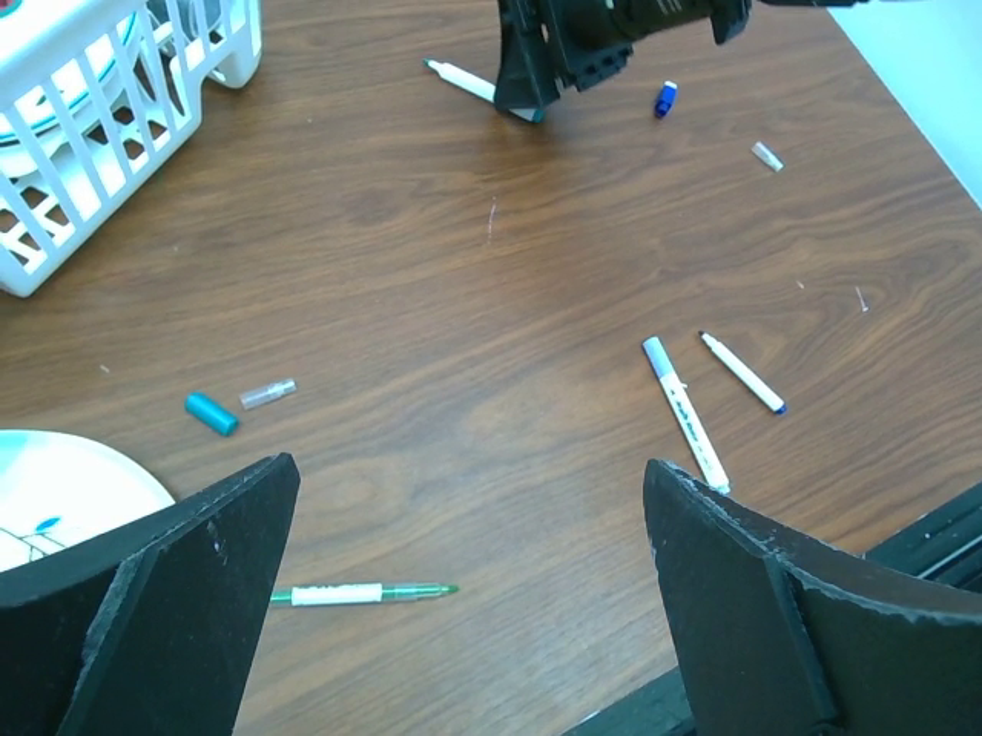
- Should you shift left or right to be lined up with the green-tipped pen near [361, 592]?
- Left
- Advance the TCP 70 mm along its approach direction: would it remain short of the green-tipped pen near [361, 592]? True or false?
- False
